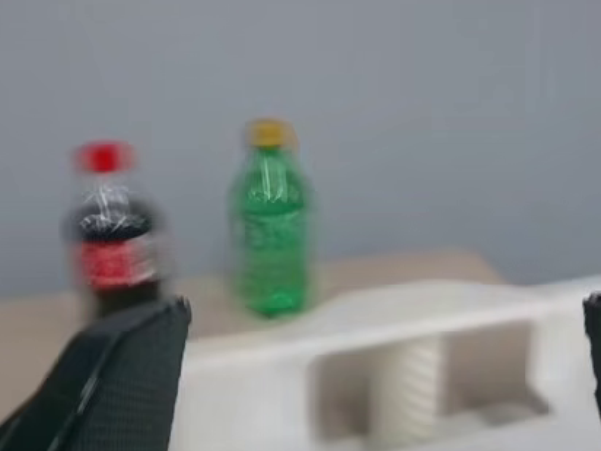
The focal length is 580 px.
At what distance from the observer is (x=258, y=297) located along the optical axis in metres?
0.453

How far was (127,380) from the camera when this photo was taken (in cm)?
7.4

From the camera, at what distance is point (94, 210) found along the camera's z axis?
0.399m

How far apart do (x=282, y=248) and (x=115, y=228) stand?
133 millimetres

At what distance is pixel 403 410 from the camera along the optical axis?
24.4 centimetres

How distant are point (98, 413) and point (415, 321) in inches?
7.22

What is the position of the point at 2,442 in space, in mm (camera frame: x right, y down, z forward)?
(-32, 23, 62)

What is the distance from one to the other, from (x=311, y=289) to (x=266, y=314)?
0.051 meters

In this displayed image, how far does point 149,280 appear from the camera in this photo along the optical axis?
0.428 m

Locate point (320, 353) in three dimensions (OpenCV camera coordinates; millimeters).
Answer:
(8, 52, 231)

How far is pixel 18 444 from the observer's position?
61 millimetres

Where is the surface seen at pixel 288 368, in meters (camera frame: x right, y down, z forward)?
(-0.005, 0.058, 0.229)

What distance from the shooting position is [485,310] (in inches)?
9.45

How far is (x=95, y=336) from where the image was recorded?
0.076 m

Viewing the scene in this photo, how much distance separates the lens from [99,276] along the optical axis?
0.391 meters
